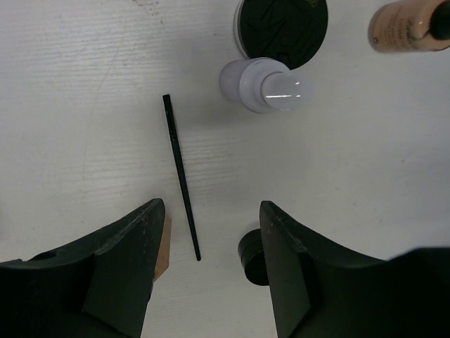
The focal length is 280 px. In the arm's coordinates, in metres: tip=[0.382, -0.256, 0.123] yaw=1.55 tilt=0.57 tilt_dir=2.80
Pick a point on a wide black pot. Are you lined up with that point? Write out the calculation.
Wide black pot: pixel (281, 24)
Going straight down, the gripper lands at: (194, 156)
Gap right in the picture ≈ 0.057 m
Gap up in the picture ≈ 0.098 m
Picture right, in the arm's axes = (cos(yaw), sin(yaw)) = (cos(1.55), sin(1.55)) = (0.021, 1.000)
Picture up, in the arm's axes = (-sin(yaw), cos(yaw)) = (-1.000, 0.021)
Move = gap right · picture right + gap up · picture up = 0.057 · (0.021, 1.000) + 0.098 · (-1.000, 0.021) = (-0.097, 0.059) m
Target = tip + move = (0.382, -0.256) + (-0.097, 0.059) = (0.285, -0.197) m
Length of the move = √((-0.097)² + 0.059²) = 0.114 m
Lined up (within 0.02 m)? 0.114 ≥ 0.02, so no
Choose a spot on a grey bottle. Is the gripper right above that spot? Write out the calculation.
Grey bottle: pixel (267, 84)
Going straight down, the gripper lands at: (194, 156)
Gap right in the picture ≈ 0.025 m
Gap up in the picture ≈ 0.063 m
Picture right, in the arm's axes = (cos(yaw), sin(yaw)) = (cos(1.55), sin(1.55)) = (0.021, 1.000)
Picture up, in the arm's axes = (-sin(yaw), cos(yaw)) = (-1.000, 0.021)
Move = gap right · picture right + gap up · picture up = 0.025 · (0.021, 1.000) + 0.063 · (-1.000, 0.021) = (-0.062, 0.026) m
Target = tip + move = (0.382, -0.256) + (-0.062, 0.026) = (0.320, -0.230) m
Length of the move = √((-0.062)² + 0.026²) = 0.067 m
Lined up (within 0.02 m)? 0.067 ≥ 0.02, so no
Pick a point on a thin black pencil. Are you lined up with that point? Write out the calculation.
Thin black pencil: pixel (181, 176)
Going straight down, the gripper lands at: (194, 156)
Gap right in the picture ≈ -0.012 m
Gap up in the picture ≈ -0.016 m
Picture right, in the arm's axes = (cos(yaw), sin(yaw)) = (cos(1.55), sin(1.55)) = (0.021, 1.000)
Picture up, in the arm's axes = (-sin(yaw), cos(yaw)) = (-1.000, 0.021)
Move = gap right · picture right + gap up · picture up = -0.012 · (0.021, 1.000) + (-0.016) · (-1.000, 0.021) = (0.016, -0.012) m
Target = tip + move = (0.382, -0.256) + (0.016, -0.012) = (0.398, -0.268) m
Length of the move = √(0.016² + (-0.012)²) = 0.02000 m
Lined up (within 0.02 m)? 0.02000 ≥ 0.02, so no
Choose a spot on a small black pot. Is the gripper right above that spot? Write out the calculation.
Small black pot: pixel (250, 256)
Going straight down, the gripper lands at: (194, 156)
Gap right in the picture ≈ 0.046 m
Gap up in the picture ≈ -0.088 m
Picture right, in the arm's axes = (cos(yaw), sin(yaw)) = (cos(1.55), sin(1.55)) = (0.021, 1.000)
Picture up, in the arm's axes = (-sin(yaw), cos(yaw)) = (-1.000, 0.021)
Move = gap right · picture right + gap up · picture up = 0.046 · (0.021, 1.000) + (-0.088) · (-1.000, 0.021) = (0.089, 0.044) m
Target = tip + move = (0.382, -0.256) + (0.089, 0.044) = (0.471, -0.212) m
Length of the move = √(0.089² + 0.044²) = 0.099 m
Lined up (within 0.02 m)? 0.099 ≥ 0.02, so no
